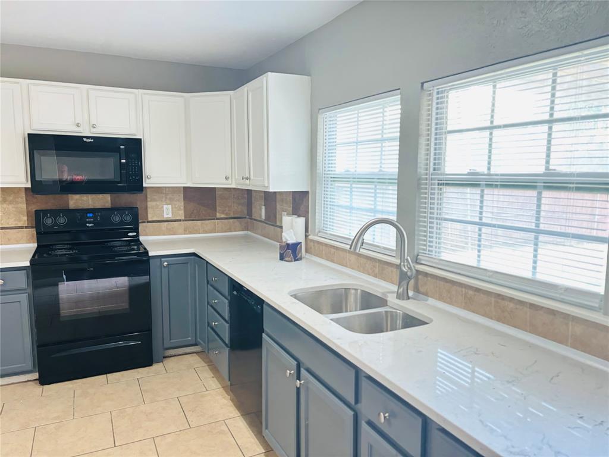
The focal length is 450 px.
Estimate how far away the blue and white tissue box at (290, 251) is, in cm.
299.4
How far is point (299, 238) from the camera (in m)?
3.096
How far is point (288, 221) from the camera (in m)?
3.133
